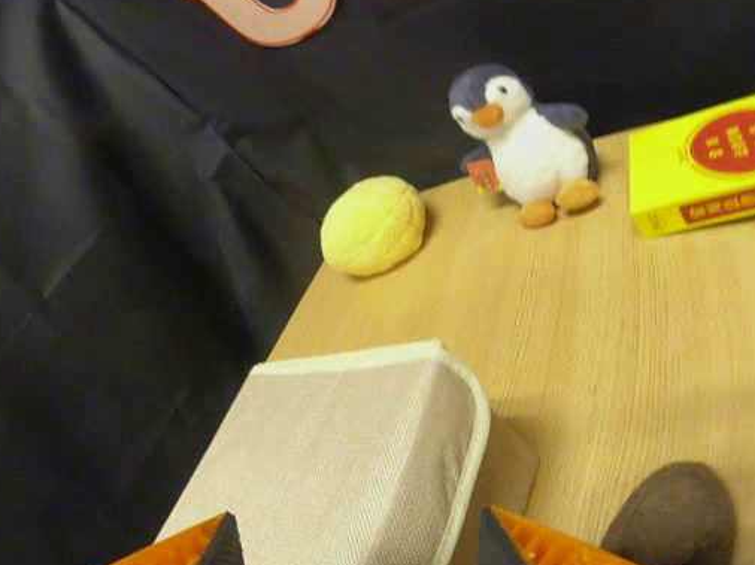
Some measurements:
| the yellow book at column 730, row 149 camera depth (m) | 0.349 |
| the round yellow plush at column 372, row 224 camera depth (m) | 0.663 |
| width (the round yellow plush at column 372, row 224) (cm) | 16.4 |
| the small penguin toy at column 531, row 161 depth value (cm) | 52.5 |
